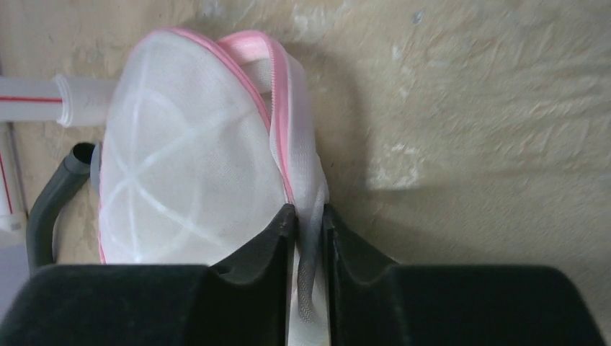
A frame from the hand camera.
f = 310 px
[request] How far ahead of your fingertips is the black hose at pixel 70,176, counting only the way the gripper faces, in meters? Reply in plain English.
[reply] In the gripper's forward direction, the gap from the tips to the black hose at pixel 70,176 measures 0.105 meters.
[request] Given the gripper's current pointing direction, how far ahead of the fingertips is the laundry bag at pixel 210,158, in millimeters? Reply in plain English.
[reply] To be level with the laundry bag at pixel 210,158, the gripper must still advance 20 millimeters.
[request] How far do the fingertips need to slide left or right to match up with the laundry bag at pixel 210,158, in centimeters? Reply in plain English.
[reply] Measured left/right from the fingertips, the laundry bag at pixel 210,158 sits 4.7 centimeters to the left.
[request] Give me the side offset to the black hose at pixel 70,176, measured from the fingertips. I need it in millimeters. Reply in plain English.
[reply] Taken left-right from the claw, the black hose at pixel 70,176 is located 228 millimeters to the left.
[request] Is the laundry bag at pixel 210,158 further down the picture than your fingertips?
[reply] No.
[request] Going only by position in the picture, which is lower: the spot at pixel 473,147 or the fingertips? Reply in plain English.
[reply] The fingertips are lower in the picture.
